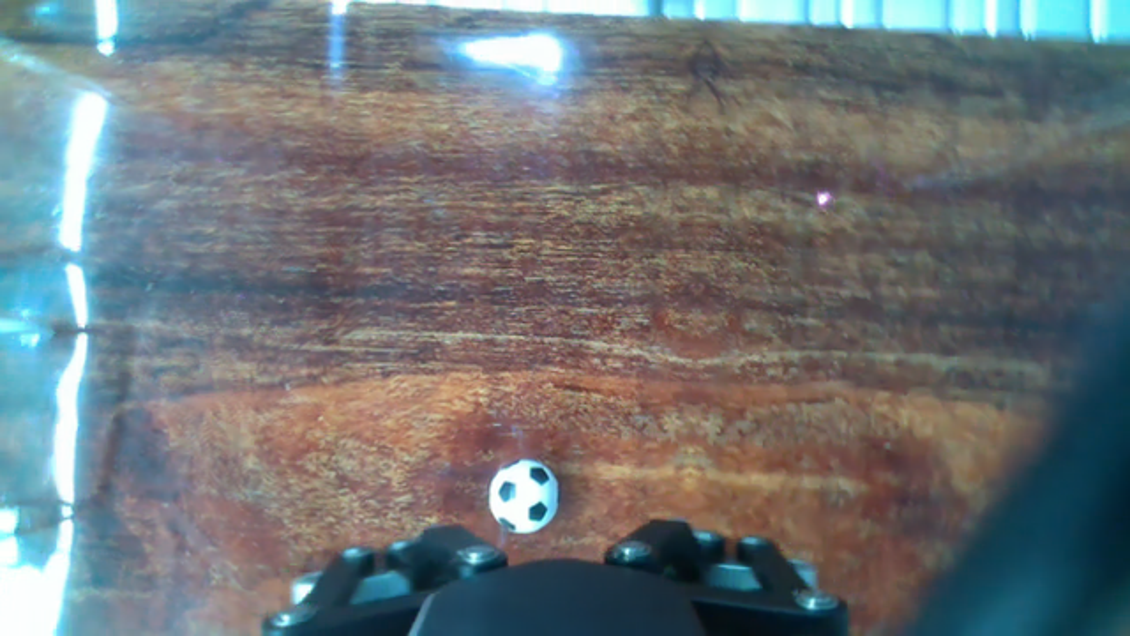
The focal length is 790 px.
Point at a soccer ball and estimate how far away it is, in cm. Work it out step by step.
Pixel: (523, 484)
Edge pixels: (523, 460), (523, 532)
Apparent size = 532 - 460 = 72 px
Physical size ≈ 3.5 cm
Distance from the camera = focal length * physical size / apparent size = 790 * 3.5 / 72 = 38.4 cm
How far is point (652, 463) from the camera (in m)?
0.427
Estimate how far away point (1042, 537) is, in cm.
43.1
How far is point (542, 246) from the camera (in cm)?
42.7
